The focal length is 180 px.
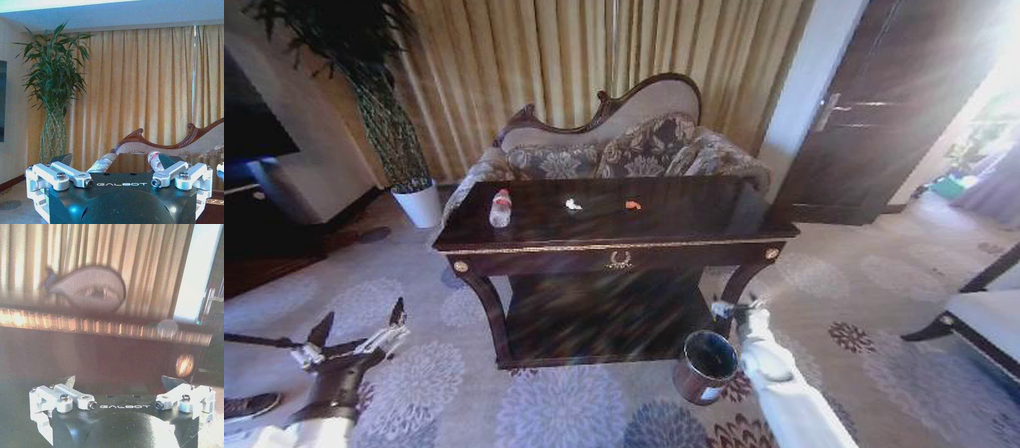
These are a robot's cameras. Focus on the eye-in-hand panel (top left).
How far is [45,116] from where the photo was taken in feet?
9.464

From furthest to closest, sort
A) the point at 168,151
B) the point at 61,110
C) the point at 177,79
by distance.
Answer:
1. the point at 177,79
2. the point at 61,110
3. the point at 168,151

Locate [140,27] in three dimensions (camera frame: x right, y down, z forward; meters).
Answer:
(0.406, -1.224, 2.664)

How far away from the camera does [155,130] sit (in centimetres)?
262.7

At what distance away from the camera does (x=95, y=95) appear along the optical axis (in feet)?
9.147

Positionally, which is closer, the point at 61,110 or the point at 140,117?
the point at 61,110

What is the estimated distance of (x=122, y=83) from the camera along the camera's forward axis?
8.972 ft

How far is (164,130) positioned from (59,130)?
4.707 feet

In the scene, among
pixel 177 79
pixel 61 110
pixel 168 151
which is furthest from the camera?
pixel 177 79

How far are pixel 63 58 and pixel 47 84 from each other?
18.50 inches

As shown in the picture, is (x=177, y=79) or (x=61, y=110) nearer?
(x=61, y=110)

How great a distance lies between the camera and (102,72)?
279.1 centimetres

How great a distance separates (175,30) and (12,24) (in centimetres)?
230.1

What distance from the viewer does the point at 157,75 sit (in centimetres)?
266.3

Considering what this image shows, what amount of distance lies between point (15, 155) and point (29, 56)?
146.4 centimetres

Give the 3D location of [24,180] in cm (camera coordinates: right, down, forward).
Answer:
(-123.3, 96.5, 250.5)

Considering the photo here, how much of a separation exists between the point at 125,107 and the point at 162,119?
1.813 ft

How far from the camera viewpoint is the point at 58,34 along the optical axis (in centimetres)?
209.0

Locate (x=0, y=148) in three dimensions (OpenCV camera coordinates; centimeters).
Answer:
(-147.5, 47.7, 235.3)

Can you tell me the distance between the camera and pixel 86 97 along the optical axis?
2808 millimetres

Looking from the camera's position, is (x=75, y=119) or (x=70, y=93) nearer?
(x=70, y=93)

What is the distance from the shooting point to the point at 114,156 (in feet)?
6.413

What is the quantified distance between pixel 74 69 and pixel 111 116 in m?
0.883
